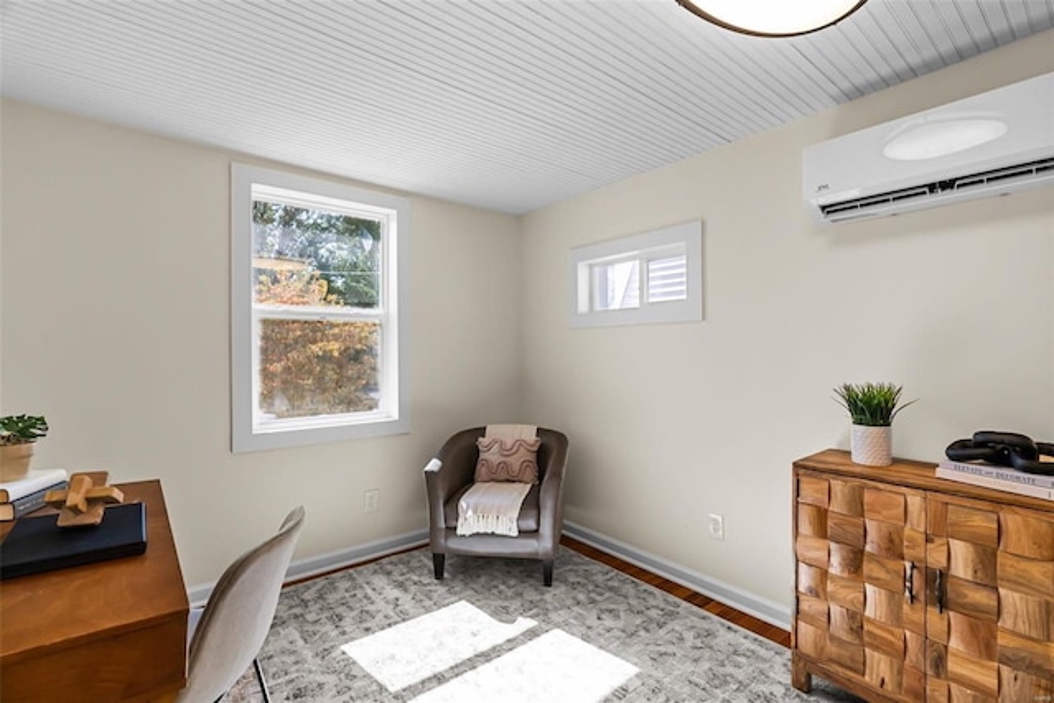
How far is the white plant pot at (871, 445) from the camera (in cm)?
177.9
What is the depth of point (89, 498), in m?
1.217
